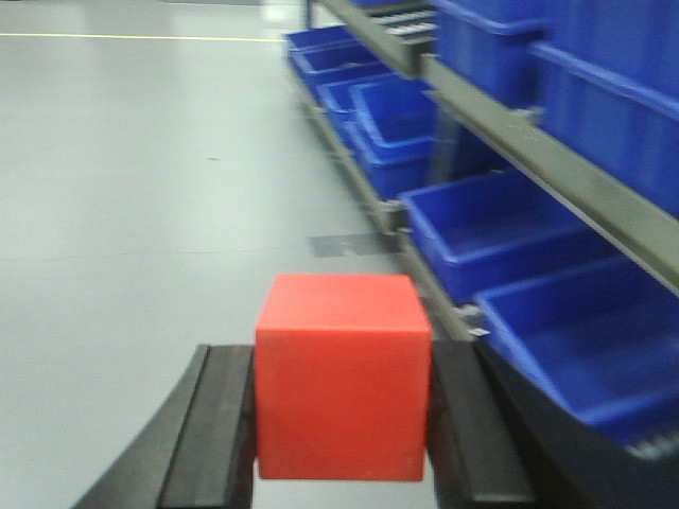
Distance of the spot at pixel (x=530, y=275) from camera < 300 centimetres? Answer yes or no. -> Yes
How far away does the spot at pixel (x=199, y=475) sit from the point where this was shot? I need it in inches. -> 3.2 inches
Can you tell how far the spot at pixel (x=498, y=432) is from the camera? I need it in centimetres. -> 9.2 centimetres
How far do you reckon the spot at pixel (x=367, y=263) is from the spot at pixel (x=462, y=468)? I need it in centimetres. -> 174.6 centimetres
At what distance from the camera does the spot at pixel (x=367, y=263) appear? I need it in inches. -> 72.0 inches
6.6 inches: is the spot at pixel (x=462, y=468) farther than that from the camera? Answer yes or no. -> No
